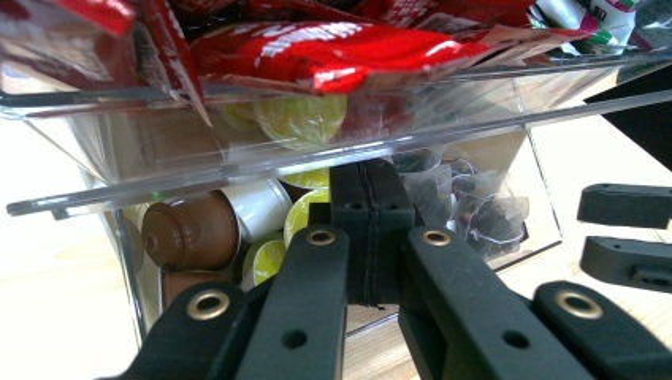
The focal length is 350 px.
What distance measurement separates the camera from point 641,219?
7.33 inches

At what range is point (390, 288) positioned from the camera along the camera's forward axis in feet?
0.291

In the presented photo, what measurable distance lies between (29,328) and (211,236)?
0.136m

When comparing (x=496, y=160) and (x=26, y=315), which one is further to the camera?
(x=496, y=160)

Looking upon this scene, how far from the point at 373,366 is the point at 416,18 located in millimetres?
225

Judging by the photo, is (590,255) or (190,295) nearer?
(190,295)

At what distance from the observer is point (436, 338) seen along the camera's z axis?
0.227 feet

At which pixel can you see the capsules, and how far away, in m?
(190,230), 0.169 m

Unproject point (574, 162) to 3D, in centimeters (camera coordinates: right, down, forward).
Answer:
(29.8, -3.5, 42.8)

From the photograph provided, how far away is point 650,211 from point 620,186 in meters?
0.018

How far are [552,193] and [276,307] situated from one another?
0.411 meters

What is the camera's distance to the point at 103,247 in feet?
0.787

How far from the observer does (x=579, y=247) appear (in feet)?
1.119

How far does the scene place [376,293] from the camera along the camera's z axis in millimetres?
89

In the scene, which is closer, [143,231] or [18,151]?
[143,231]

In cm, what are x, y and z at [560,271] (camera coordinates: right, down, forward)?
(20.9, 7.6, 31.9)

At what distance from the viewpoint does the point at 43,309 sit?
0.210m

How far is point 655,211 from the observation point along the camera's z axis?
181mm
